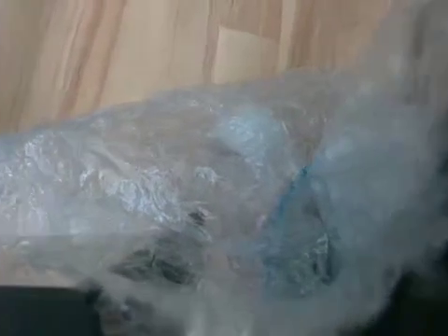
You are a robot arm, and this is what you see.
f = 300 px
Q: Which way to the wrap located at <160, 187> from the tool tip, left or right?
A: Left, I think.
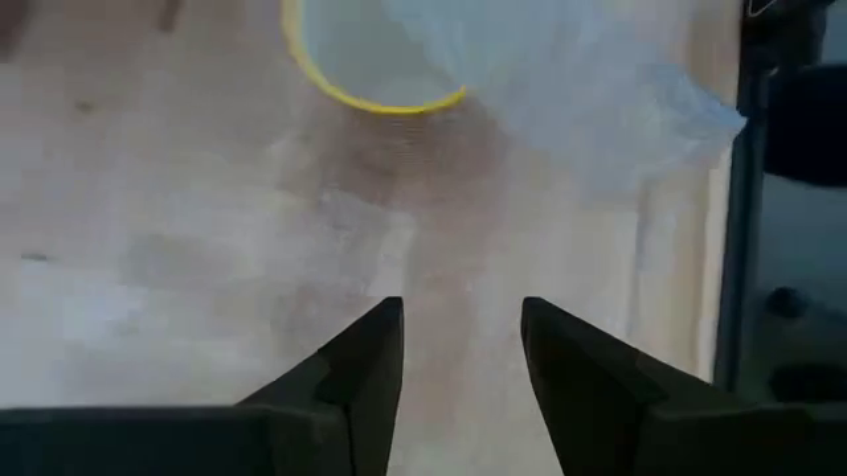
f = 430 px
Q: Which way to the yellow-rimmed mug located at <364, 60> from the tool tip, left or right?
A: Left, I think.
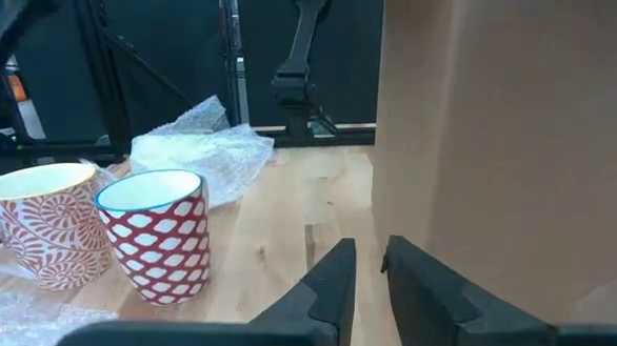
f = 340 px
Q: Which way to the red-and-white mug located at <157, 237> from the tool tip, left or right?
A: Left, I think.
